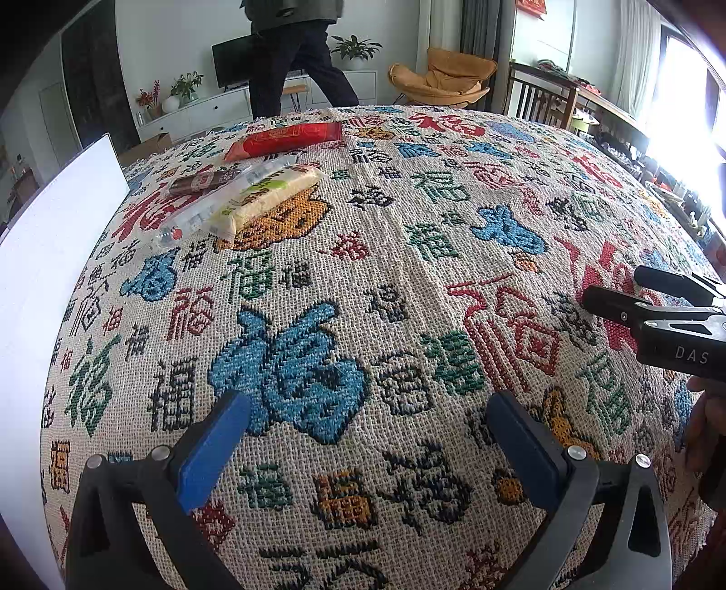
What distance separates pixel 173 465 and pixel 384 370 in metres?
0.090

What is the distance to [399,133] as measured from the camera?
295 millimetres

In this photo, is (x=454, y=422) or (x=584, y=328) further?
(x=584, y=328)

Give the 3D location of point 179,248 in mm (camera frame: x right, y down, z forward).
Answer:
(-141, -48, 172)

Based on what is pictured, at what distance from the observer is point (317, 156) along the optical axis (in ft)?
0.814

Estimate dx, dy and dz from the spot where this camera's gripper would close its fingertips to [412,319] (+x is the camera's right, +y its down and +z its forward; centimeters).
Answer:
(2.2, -3.1, 0.3)

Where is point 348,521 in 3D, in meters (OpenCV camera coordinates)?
(-0.007, 0.077, 0.082)

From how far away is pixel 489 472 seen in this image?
0.090 m

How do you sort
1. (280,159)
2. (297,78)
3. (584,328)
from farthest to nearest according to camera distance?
(297,78), (280,159), (584,328)

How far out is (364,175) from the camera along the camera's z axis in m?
0.220

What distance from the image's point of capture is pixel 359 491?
0.291 feet

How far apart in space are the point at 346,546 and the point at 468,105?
6.849ft

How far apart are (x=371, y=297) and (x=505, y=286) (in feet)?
0.255

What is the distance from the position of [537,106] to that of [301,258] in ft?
7.452

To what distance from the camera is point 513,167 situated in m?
0.250

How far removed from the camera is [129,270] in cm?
16.1

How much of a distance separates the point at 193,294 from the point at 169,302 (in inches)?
0.69

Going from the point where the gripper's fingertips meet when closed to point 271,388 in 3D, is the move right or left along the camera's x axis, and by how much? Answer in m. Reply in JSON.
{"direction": "left", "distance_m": 0.041}

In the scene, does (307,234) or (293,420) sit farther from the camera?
(307,234)

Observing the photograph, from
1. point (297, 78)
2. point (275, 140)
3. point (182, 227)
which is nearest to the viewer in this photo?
point (182, 227)

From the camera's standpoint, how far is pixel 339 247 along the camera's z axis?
166 mm

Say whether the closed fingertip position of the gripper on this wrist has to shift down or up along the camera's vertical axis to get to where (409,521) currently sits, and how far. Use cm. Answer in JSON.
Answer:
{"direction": "down", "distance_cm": 4.2}

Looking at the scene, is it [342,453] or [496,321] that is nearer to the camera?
[342,453]

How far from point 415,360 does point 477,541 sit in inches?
3.28

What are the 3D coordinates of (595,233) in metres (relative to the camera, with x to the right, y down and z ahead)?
(0.212, -0.073, 0.188)

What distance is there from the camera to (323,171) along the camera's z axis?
226 mm

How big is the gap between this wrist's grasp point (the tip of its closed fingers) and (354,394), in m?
0.020
